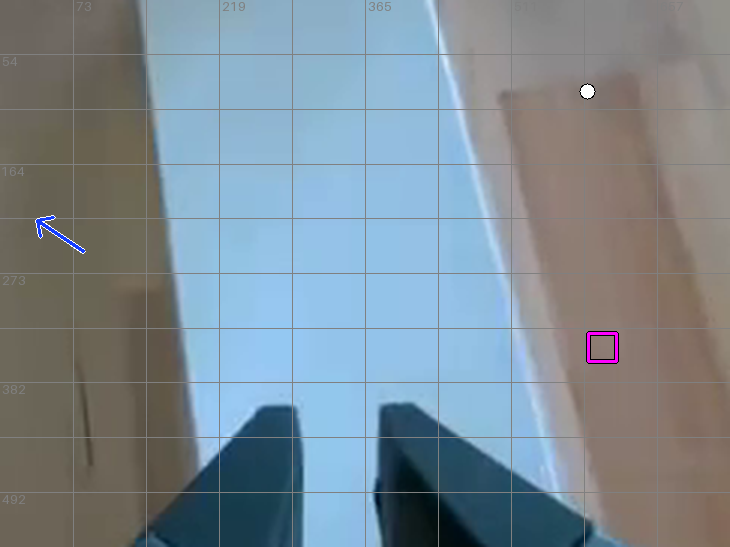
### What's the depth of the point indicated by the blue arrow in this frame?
8in

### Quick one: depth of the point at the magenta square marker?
8in

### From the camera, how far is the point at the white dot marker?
9in

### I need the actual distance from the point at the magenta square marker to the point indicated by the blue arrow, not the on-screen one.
5in

